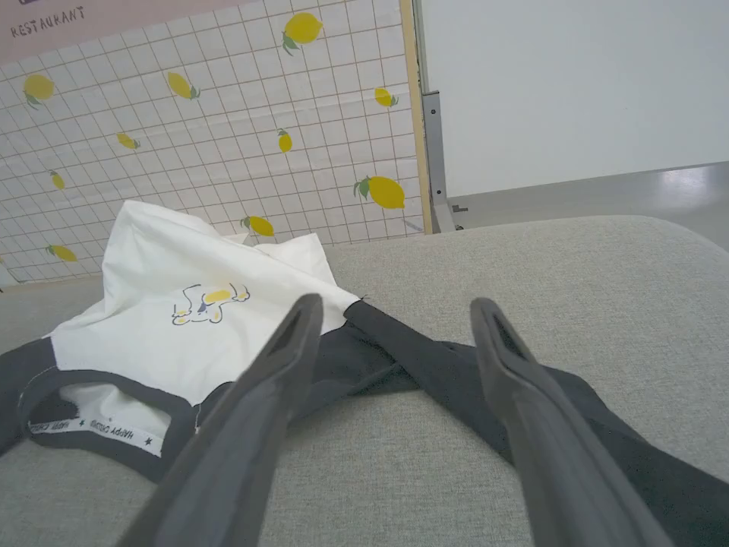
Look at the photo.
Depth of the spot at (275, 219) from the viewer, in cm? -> Roughly 95.4 centimetres
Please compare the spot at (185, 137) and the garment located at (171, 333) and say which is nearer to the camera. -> The garment located at (171, 333)
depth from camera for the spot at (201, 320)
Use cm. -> Roughly 34.6 centimetres
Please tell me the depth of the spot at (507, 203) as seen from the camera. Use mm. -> Roughly 1080 millimetres
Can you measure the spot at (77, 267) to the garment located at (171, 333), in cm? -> Roughly 100.6 centimetres
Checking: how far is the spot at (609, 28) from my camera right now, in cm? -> Roughly 79.1 centimetres
